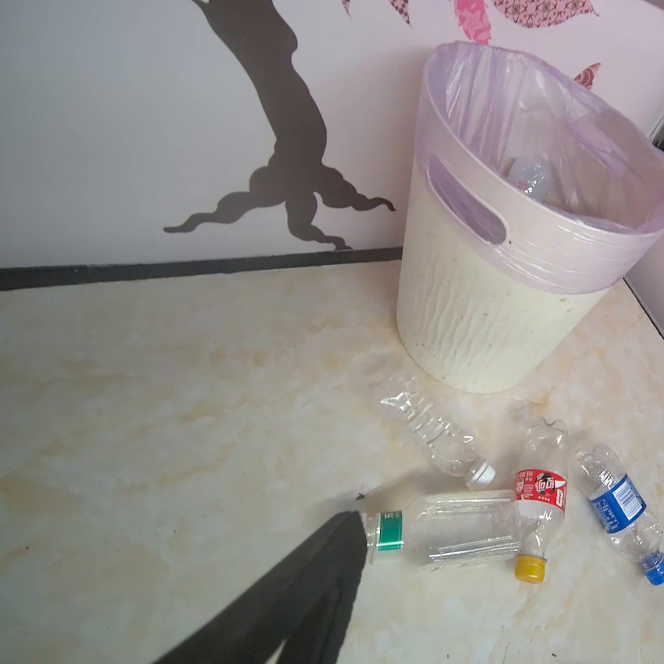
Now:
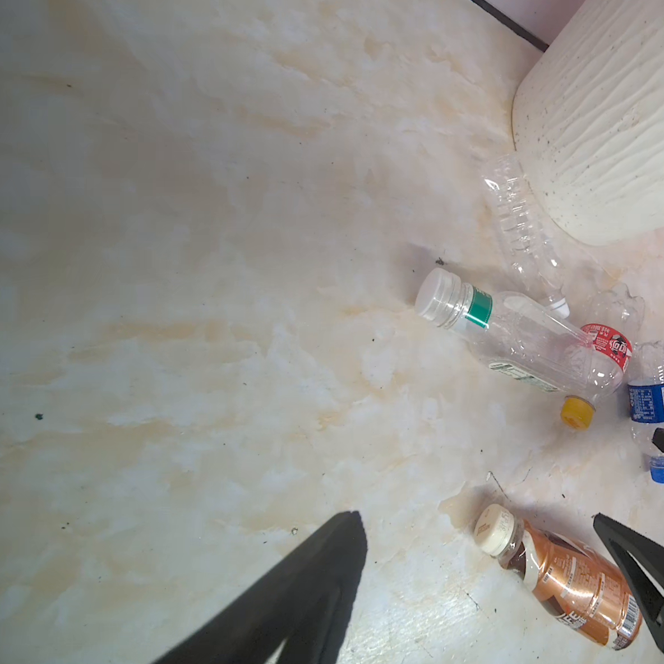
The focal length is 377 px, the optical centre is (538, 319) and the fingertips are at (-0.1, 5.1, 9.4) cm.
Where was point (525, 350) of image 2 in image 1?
[445, 548]
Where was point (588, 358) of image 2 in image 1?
[516, 515]
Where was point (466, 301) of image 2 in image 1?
[375, 533]
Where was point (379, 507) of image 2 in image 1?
out of view
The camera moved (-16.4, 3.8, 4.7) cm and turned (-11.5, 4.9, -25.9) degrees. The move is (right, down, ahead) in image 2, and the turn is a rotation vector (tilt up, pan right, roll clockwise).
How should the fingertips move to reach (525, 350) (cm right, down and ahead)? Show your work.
Match in image 1: (445, 548)
Lens distortion: small
With the camera's turn undone = (445, 548) rotated by (11.5, -4.9, 25.9) degrees = (349, 397)
Disparity in x = 349 - 525 = -176 px
Pixels from centre = 349 - 538 = -189 px
Depth = (focal length · move right - pixels from centre · move ahead) / disparity = (377 · (-16.4) - (-189) · 4.7) / (-176) = (-6182.8 - (-888.3)) / (-176) = -5294.5 / (-176) = 30.1 cm
Right of the camera = (x - centre x) · depth / focal length = (525 - 538) · 30.1 / 377 = -1.0 cm
Down from the camera = (y - centre y) · depth / focal length = (350 - 319) · 30.1 / 377 = 2.5 cm
From the fingertips = (right, down, depth) - fingertips = (-1.0, 2.5, 30.1) - (-0.1, 5.1, 9.4) = (-0.9, -2.6, 20.7) cm
Between the fingers? no
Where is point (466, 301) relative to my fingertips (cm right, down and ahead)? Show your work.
Match in image 1: (375, 533)
Lens distortion: small
With the camera's turn undone = (375, 533) rotated by (11.5, -4.9, 25.9) degrees = (288, 358)
Disparity in x = 288 - 466 = -178 px
Pixels from centre = 288 - 538 = -250 px
Depth = (focal length · move right - pixels from centre · move ahead) / disparity = (377 · (-16.4) - (-250) · 4.7) / (-178) = (-6182.8 - (-1175)) / (-178) = -5007.8 / (-178) = 28.1 cm
Right of the camera = (x - centre x) · depth / focal length = (466 - 538) · 28.1 / 377 = -5.4 cm
Down from the camera = (y - centre y) · depth / focal length = (301 - 319) · 28.1 / 377 = -1.3 cm
From the fingertips = (right, down, depth) - fingertips = (-5.4, -1.3, 28.1) - (-0.1, 5.1, 9.4) = (-5.3, -6.4, 18.7) cm
Between the fingers? no
